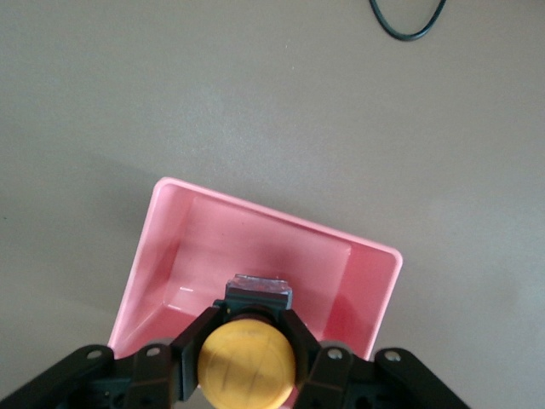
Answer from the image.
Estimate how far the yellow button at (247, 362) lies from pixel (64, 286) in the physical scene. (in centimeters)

Straight line: 19.4 cm.

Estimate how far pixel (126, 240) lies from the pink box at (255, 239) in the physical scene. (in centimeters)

Straight line: 9.8 cm.

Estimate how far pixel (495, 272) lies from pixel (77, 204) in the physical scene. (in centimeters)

Straight line: 32.7 cm.

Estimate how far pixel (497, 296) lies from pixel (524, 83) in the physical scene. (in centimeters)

Straight line: 16.9 cm.

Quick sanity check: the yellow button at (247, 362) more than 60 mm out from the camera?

Yes

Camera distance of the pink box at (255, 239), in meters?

The camera is 0.249 m from the pink box at (255, 239).

